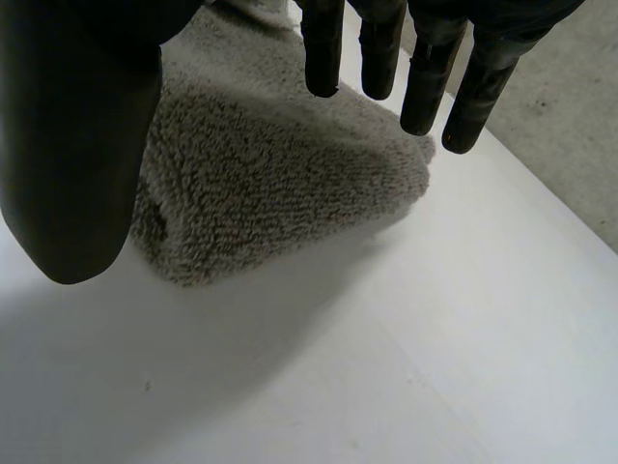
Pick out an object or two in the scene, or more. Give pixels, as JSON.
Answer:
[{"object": "towel", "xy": [280, 174]}]

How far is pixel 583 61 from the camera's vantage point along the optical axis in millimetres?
526

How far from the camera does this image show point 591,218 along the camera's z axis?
570 mm

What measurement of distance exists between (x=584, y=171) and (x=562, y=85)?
130mm

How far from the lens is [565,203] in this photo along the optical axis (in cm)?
58.1

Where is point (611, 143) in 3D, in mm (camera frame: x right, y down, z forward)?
(433, -121, 533)

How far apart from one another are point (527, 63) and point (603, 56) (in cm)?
8.9

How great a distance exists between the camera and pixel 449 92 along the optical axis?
25.03 inches

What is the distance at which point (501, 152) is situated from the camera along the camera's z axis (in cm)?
57.7

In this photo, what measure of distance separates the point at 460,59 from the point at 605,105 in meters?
0.22

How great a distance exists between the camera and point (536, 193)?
54.2 cm

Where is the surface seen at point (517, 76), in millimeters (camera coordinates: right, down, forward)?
(323, -232, 576)

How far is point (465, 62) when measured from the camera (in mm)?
611

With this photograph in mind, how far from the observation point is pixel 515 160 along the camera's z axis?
58.5cm
